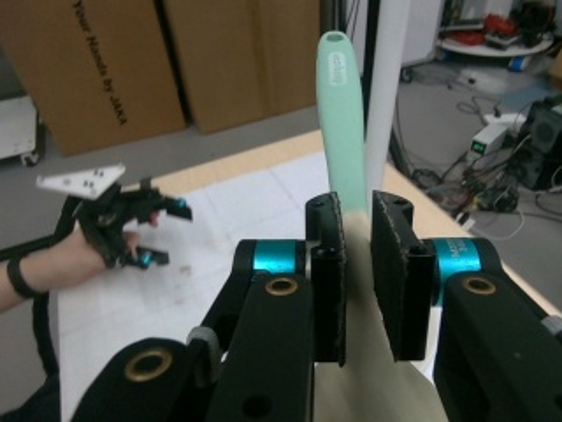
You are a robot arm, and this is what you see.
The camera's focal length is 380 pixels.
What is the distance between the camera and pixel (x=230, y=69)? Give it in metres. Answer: About 1.94 metres
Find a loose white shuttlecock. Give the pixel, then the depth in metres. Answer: Not in the image
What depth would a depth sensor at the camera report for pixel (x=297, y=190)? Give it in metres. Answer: About 0.69 metres
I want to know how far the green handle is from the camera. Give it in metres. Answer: About 0.16 metres
